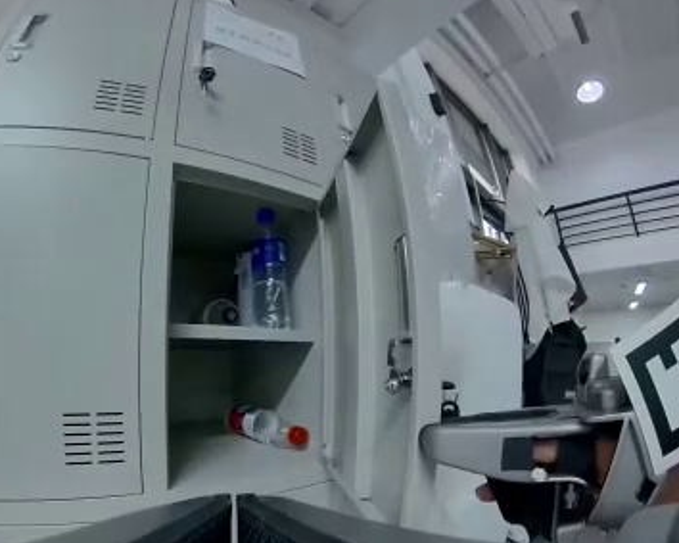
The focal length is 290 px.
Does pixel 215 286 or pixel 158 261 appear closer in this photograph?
pixel 158 261

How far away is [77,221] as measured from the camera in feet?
0.802

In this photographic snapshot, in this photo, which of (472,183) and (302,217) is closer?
(302,217)

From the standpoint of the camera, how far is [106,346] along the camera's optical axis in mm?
231

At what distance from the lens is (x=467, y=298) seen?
0.687 m

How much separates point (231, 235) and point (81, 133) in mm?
369

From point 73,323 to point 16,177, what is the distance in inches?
7.68

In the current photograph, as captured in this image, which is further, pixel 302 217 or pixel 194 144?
pixel 302 217

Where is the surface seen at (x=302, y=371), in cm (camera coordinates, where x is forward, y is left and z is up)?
(50.6, 6.2, -17.8)

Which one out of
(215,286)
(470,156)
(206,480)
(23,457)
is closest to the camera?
(23,457)

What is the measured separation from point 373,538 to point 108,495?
1.049 ft

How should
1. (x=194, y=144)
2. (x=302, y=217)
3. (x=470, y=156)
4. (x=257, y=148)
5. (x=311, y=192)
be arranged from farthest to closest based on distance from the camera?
(x=470, y=156)
(x=302, y=217)
(x=311, y=192)
(x=257, y=148)
(x=194, y=144)

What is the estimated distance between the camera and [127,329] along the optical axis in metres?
0.252

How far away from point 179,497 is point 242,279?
46.6 cm

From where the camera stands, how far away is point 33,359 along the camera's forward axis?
0.564ft

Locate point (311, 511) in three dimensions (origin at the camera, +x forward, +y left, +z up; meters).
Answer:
(0.078, 0.004, -0.080)

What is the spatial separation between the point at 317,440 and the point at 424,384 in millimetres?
308

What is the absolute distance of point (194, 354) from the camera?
656mm

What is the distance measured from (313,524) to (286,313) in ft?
1.467

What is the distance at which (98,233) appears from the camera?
0.846 ft

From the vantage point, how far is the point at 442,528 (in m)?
0.522

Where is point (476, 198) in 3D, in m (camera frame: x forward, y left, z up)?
(3.343, -1.491, 0.813)

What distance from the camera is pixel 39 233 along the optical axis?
211 millimetres
